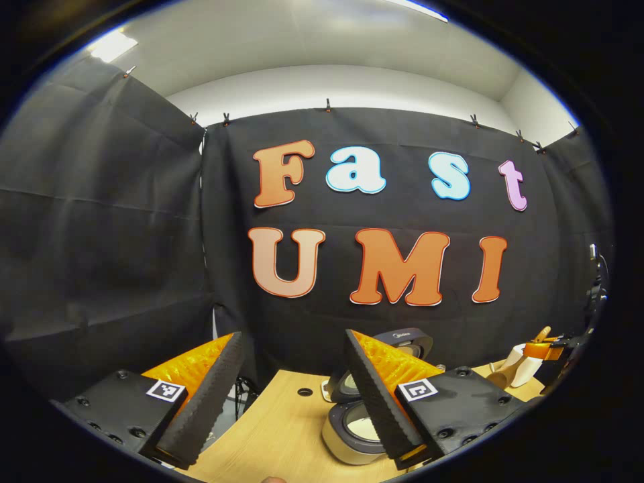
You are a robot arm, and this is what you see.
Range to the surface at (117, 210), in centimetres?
42.6 centimetres.
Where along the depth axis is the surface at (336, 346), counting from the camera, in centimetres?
78.2 centimetres.
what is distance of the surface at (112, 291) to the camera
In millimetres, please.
382 millimetres.
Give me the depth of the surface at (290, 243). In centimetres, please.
82.9 centimetres.
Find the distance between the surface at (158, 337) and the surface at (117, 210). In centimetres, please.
51.8 centimetres.
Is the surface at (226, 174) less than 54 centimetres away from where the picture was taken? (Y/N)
N.
